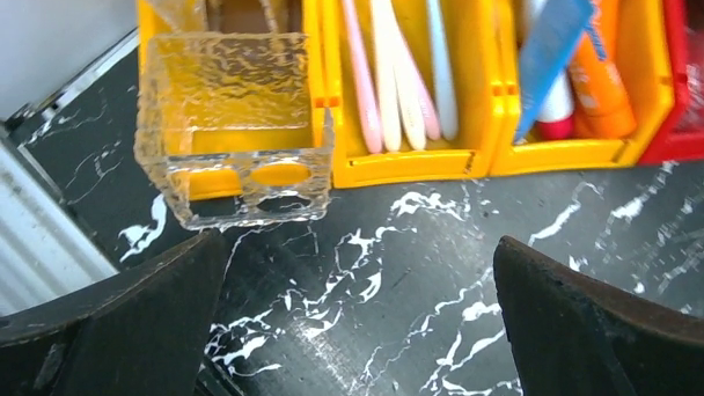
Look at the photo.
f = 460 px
[INFO] the yellow bin seen at <642, 59> left/right from fingers (inches; use signs: + is left): -8.0
[INFO] end effector approach distance the yellow bin seen at <642, 59> (inches): 7.9
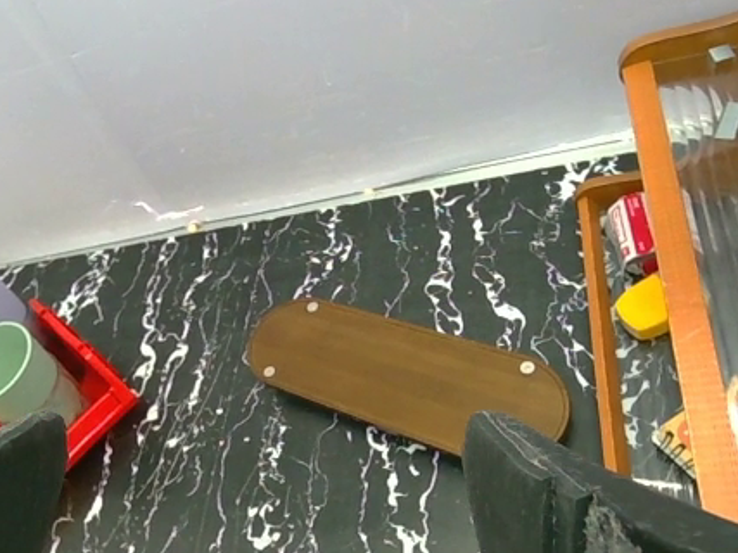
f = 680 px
[INFO] the wooden tray seen at <415, 382> left/right from fingers (inches; count left as positive): -4.3
[INFO] end effector approach distance the wooden tray seen at <415, 382> (inches): 10.2
